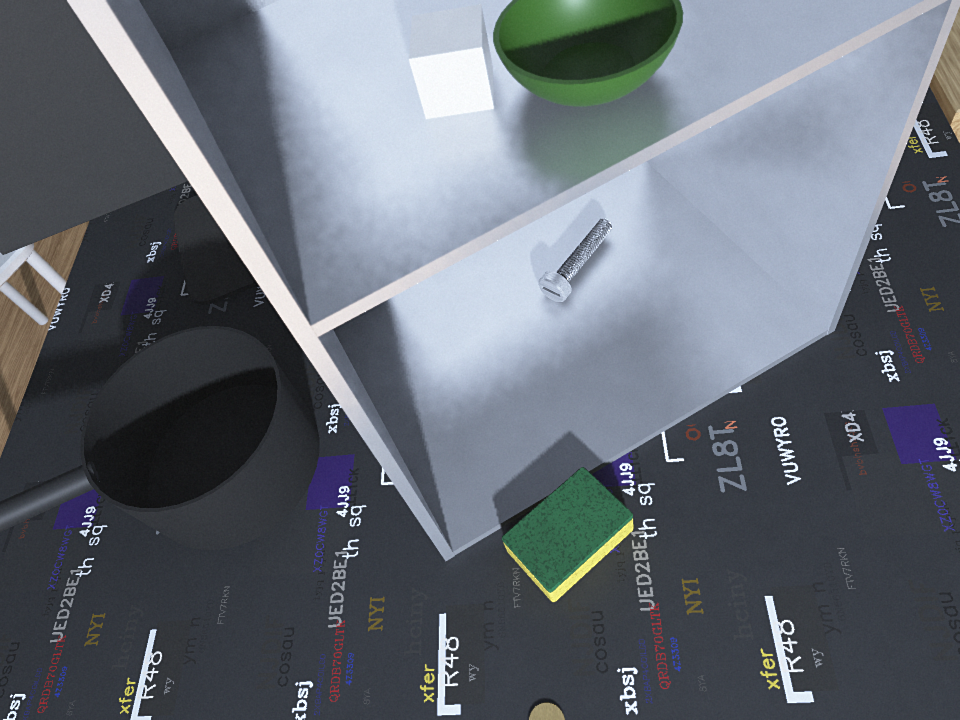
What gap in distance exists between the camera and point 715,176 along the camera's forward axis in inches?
26.63

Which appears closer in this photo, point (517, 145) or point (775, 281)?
point (517, 145)

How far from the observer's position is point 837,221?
557 millimetres

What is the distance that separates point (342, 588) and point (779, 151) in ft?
1.594

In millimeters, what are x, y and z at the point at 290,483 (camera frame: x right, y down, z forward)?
(-158, 103, 623)

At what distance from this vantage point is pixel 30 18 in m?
0.598

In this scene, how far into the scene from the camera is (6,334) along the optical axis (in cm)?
206.3

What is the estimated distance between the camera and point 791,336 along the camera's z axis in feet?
2.099

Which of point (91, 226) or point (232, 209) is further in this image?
point (91, 226)

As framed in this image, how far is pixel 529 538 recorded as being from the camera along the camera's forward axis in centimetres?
56.0

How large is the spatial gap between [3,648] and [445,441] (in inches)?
15.95

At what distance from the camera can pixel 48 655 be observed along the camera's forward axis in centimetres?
61.0

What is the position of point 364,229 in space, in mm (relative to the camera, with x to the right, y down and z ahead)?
(-56, -63, 359)

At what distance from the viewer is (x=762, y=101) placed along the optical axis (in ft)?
1.854

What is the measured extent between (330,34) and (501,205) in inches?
7.54

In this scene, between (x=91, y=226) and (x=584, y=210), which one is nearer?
(x=584, y=210)

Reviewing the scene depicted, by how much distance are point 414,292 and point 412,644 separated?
33.3 centimetres
